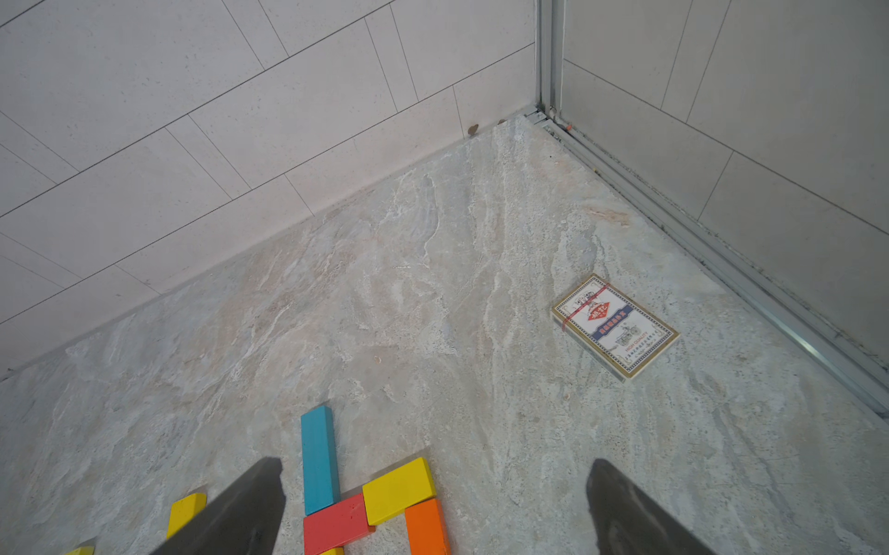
Operator: How long would the yellow block seen at (x=405, y=486) be if I held it up to a ruler?
Robot: about 64mm
Operator: What's the camera depth reading for the yellow block seen at (x=405, y=486)?
Robot: about 272mm
Operator: How far back from the lens is the orange block seen at (x=427, y=530)?
Robot: about 251mm
